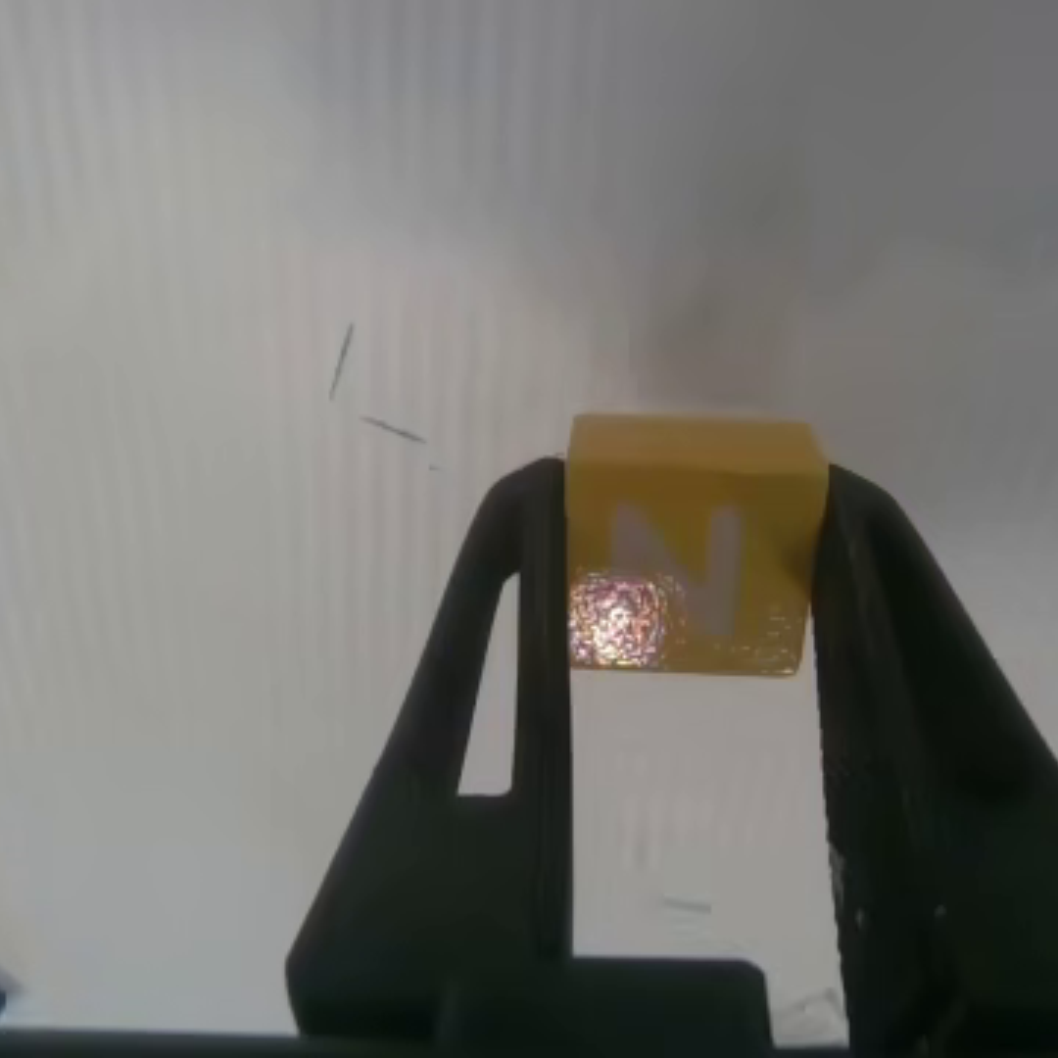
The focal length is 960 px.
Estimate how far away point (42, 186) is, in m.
0.136
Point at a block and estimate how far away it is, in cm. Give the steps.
Position in the image: (692, 489)
Endpoints: (688, 672), (700, 420)
Size in pixels = √((700 − 688)² + (672 − 420)²) = 252 px
Physical size ≈ 3.2 cm
Distance from the camera = focal length × physical size ÷ size in pixels = 960 × 3.2 ÷ 252 = 12.2 cm
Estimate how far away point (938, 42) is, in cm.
12.5
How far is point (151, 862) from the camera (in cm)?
20.2
